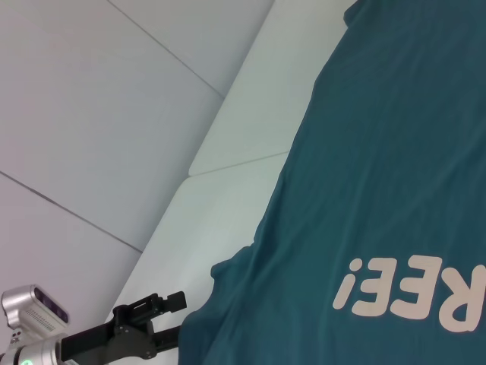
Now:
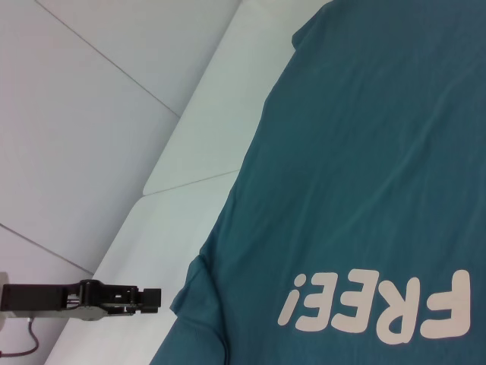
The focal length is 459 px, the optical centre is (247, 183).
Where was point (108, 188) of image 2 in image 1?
[156, 169]
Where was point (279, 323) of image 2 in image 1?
[335, 307]
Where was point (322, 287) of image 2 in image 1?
[380, 272]
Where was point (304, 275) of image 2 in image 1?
[360, 260]
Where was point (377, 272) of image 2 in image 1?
[439, 259]
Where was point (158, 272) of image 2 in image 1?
[207, 252]
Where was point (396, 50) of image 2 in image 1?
[458, 28]
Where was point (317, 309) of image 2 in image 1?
[375, 294]
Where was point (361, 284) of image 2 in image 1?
[423, 271]
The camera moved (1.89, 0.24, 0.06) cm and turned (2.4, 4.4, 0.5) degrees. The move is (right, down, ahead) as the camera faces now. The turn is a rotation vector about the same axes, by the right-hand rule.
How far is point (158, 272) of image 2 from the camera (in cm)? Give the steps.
Same point in image 1: (207, 252)
Lens distortion: small
Corrected for the turn = (207, 252) rotated by (-2.4, -4.4, -0.5) degrees = (171, 273)
Parallax in x = 171 - 158 = 13 px
Pixels from centre = 171 - 247 = -76 px
Depth = (focal length * move right - pixels from centre * move ahead) / parallax = (459 * 1.89 - (-76) * 0.06) / 13 = (867.51 - (-4.56)) / 13 = 872.07 / 13 = 67.1 cm
